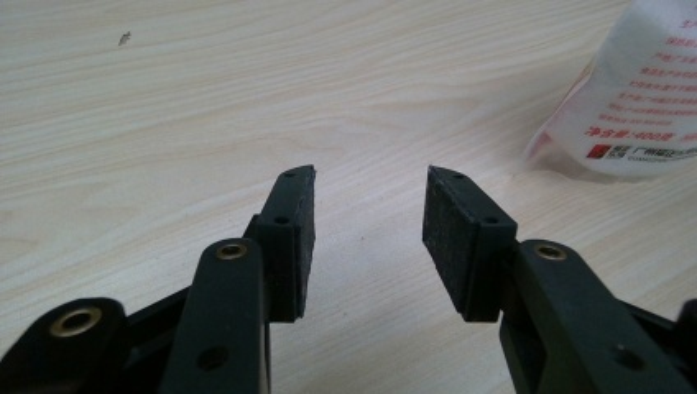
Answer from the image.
How much distance separates the camera from the pouch at [632, 105]? In cm, please. A rough figure will do. Spell it out.
Fifteen centimetres.

What's the depth of the spot at pixel [655, 135] in this frame? In cm, please. A rough figure will do. Spell it out.
Sixteen centimetres.

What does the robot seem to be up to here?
It seems to be holding its open gripper over a table, perhaps about to pick something up.

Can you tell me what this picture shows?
A black two-fingered gripper is open over a pale wood-grain surface, with a white package printed in red partly visible at the upper right.

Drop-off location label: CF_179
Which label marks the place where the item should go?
The item should go to the location labelled CF_179.

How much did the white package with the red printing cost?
Can't tell from the photo.

